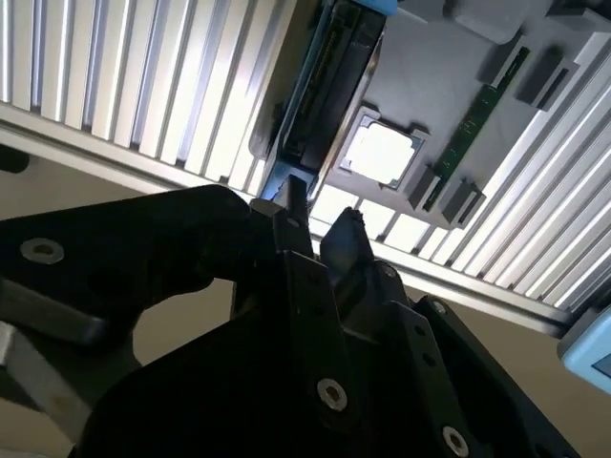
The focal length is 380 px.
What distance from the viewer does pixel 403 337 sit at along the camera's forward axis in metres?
0.086

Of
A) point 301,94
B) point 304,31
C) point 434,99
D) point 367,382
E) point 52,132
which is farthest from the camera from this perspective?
point 52,132

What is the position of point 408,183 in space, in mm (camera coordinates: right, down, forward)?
(88, -42, 326)

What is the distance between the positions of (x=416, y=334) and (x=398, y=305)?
10mm

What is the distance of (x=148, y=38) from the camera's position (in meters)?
0.279

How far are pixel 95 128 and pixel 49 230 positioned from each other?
28.9cm

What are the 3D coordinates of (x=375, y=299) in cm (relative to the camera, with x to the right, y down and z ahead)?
(1.9, 1.9, 10.5)

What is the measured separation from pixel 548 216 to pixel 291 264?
35.8 centimetres

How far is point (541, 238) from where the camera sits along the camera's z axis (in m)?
0.369

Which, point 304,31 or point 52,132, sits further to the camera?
point 52,132

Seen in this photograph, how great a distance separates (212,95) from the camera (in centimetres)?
30.1

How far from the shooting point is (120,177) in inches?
13.22

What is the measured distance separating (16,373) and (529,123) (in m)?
0.357

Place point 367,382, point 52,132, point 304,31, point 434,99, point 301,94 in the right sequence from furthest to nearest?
1. point 52,132
2. point 434,99
3. point 304,31
4. point 301,94
5. point 367,382

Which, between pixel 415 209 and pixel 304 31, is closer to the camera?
pixel 304 31

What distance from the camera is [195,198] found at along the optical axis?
0.098m

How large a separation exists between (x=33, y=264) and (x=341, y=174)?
0.278 m

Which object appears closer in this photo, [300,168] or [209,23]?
[300,168]

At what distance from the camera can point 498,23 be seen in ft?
0.489

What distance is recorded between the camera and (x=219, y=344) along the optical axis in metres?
0.071

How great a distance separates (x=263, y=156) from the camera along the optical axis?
0.319 metres

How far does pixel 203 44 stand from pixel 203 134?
6.9 cm

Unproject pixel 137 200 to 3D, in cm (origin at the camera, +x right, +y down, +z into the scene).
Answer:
(-4.0, -0.7, 8.8)
